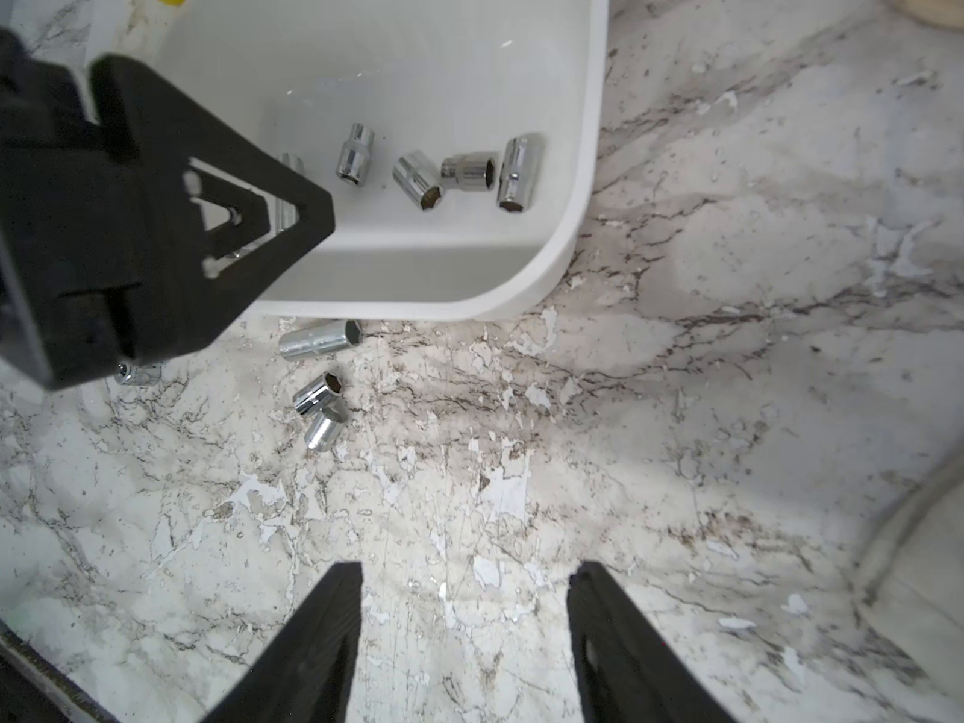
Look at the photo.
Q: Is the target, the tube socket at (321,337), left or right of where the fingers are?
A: left
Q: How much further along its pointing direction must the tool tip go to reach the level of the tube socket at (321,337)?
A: 5.7 inches
